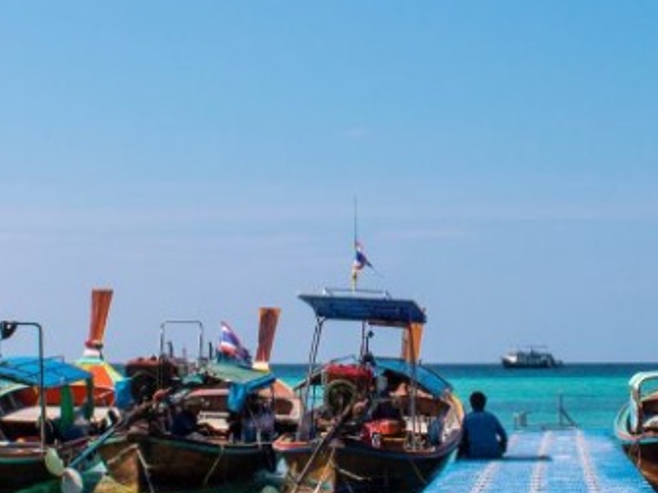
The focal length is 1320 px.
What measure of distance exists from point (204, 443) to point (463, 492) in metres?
8.95

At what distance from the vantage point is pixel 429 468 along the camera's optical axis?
2061 centimetres

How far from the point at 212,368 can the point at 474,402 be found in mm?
7581

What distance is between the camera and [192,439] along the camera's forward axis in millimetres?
22239

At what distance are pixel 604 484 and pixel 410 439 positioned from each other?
22.6 feet

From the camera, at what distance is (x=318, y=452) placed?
64.0ft

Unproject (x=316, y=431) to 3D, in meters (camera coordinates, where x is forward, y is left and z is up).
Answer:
(21.32, 0.21, -3.01)

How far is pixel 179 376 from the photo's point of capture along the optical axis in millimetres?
24139

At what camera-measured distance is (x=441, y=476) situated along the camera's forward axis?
1600 cm

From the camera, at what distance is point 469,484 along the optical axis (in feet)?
48.5

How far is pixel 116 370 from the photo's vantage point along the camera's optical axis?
28.7m

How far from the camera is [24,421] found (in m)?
24.9

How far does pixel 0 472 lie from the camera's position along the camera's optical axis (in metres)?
20.8

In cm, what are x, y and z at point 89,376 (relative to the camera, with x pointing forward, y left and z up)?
(2455, 438, -242)

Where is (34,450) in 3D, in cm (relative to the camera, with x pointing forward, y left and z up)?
(2148, 472, -331)
